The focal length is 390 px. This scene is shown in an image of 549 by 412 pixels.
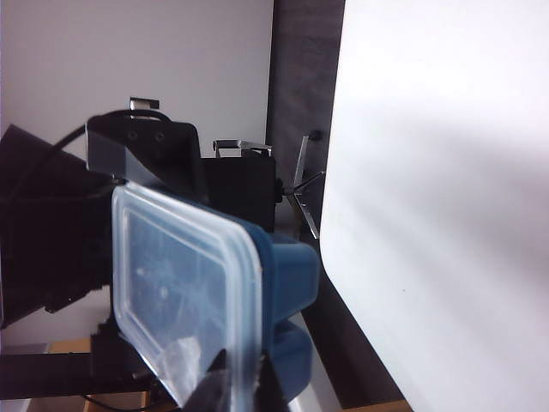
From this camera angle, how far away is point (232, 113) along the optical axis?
3214 mm

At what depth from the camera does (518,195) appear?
226mm

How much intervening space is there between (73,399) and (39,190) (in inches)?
13.46

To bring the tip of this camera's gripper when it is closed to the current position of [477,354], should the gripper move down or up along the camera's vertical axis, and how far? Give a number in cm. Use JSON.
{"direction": "down", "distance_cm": 6.3}

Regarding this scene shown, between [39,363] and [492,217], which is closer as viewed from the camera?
[492,217]

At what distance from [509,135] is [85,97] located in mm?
3178

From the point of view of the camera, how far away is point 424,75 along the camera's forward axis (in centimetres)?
30.5

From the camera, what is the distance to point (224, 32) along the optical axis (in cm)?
295.1

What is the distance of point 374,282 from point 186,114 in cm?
296.1

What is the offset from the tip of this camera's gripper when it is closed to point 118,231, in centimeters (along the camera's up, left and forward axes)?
(2.5, 6.5, 8.5)

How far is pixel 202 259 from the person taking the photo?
0.119m

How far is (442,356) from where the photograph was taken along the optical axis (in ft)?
0.978

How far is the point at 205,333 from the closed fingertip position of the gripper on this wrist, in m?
0.029

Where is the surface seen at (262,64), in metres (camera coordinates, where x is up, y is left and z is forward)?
(1.118, 0.139, 3.123)

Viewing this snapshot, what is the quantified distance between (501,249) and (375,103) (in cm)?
19.2

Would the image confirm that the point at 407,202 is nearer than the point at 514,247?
No

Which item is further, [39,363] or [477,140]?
[39,363]

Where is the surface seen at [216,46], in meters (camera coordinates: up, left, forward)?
(1.201, 0.478, 2.978)

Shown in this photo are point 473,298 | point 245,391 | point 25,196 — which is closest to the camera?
point 245,391

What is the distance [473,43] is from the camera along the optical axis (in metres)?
0.255

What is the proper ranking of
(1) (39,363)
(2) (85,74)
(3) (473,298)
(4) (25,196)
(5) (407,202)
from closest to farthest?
(4) (25,196), (3) (473,298), (5) (407,202), (1) (39,363), (2) (85,74)

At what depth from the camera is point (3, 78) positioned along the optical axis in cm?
271.9

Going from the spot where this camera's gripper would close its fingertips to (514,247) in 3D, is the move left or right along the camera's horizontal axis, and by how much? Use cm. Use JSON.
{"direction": "right", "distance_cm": 14.7}

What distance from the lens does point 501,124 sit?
0.772 ft

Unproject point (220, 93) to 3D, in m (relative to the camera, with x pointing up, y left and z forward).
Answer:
(0.893, 0.468, 3.123)

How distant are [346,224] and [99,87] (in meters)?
2.950

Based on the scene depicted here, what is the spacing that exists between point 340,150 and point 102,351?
32.9cm
